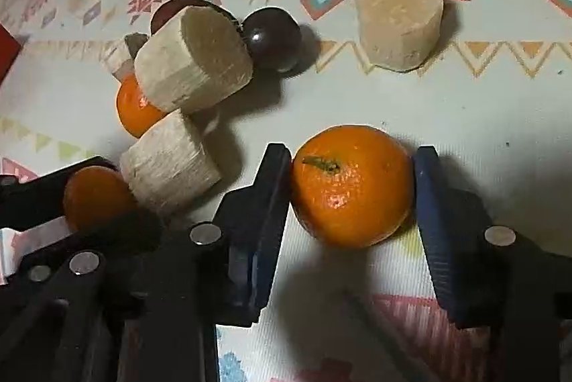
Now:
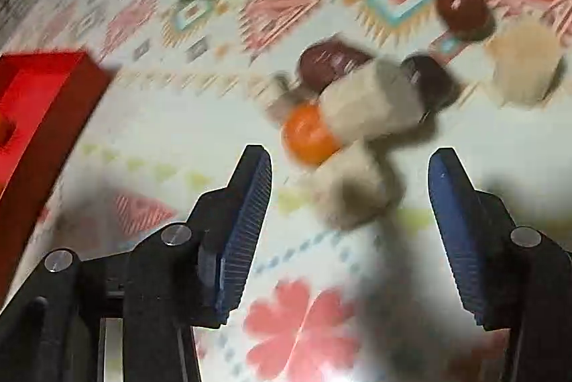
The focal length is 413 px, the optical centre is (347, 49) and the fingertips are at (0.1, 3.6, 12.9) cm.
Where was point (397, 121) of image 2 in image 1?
[221, 86]
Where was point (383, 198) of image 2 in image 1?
[204, 175]
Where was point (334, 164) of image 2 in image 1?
[153, 135]
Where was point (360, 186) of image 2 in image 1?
[176, 160]
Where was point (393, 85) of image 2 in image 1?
[215, 43]
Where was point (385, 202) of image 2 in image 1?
[212, 180]
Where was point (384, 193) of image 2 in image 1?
[205, 169]
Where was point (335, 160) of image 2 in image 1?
[154, 131]
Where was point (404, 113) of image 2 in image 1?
[230, 77]
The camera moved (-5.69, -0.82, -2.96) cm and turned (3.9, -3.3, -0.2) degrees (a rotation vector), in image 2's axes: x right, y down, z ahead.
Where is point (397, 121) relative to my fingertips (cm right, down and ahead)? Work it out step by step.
Same point in image 1: (221, 86)
Lens distortion: small
With the camera's turn undone = (221, 86) rotated by (-3.9, 3.3, 0.2) degrees = (245, 113)
Shift in x = 245 − 397 = -152 px
Pixels from centre = 245 − 347 = -102 px
Depth = (focal length × move right − pixels from centre × move ahead) ÷ shift = (413 × (-5.69) − (-102) × (-2.96)) ÷ (-152) = (-2349.97 − 301.92) ÷ (-152) = -2651.89 ÷ (-152) = 17.4 cm
Right of the camera = (x − centre x) × depth ÷ focal length = (397 − 347) × 17.4 ÷ 413 = 2.1 cm
Down from the camera = (y − centre y) × depth ÷ focal length = (121 − 49) × 17.4 ÷ 413 = 3.0 cm
From the fingertips = (right, down, depth) − fingertips = (2.1, 3.0, 17.4) − (0.1, 3.6, 12.9) = (2.0, -0.6, 4.5) cm
Is that point where the fingertips would close? no
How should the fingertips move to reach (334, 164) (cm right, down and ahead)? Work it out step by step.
Same point in image 1: (153, 135)
Lens distortion: too large to triangulate
Depth ≈ 16.4 cm
Right of the camera = (x − centre x) × depth ÷ focal length = (334 − 347) × 16.4 ÷ 413 = -0.5 cm
Down from the camera = (y − centre y) × depth ÷ focal length = (164 − 49) × 16.4 ÷ 413 = 4.6 cm
From the fingertips = (right, down, depth) − fingertips = (-0.5, 4.6, 16.4) − (0.1, 3.6, 12.9) = (-0.6, 1.0, 3.5) cm
Is that point where the fingertips would close? no
